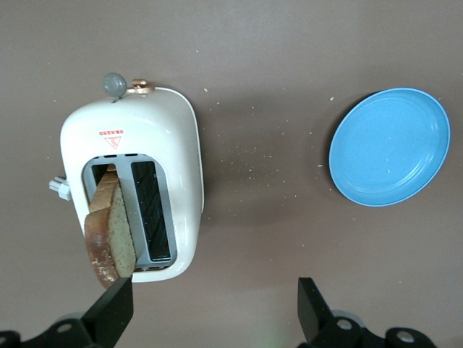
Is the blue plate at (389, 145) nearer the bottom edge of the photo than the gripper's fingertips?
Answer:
No
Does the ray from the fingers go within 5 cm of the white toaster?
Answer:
No
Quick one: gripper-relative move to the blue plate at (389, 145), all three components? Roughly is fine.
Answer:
Right: 27 cm / up: 9 cm / forward: 31 cm
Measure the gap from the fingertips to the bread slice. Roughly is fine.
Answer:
14 cm
